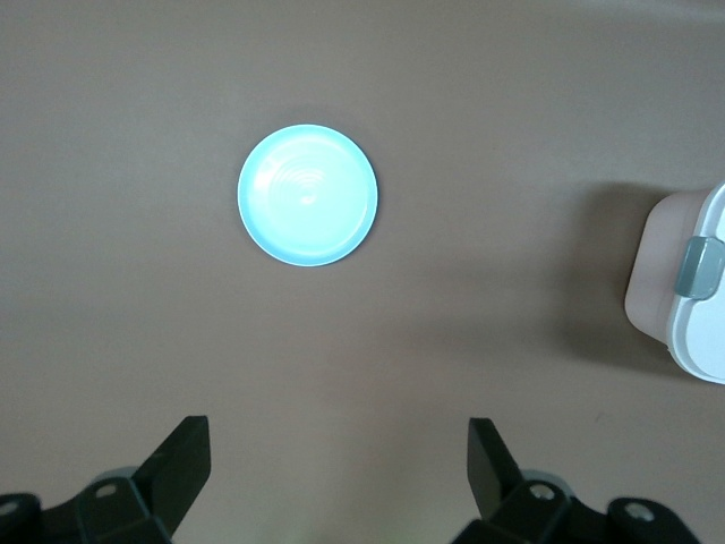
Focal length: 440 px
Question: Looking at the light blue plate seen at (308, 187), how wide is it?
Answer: Around 18.5 cm.

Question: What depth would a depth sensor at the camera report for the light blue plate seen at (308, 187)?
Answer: Around 59.3 cm.

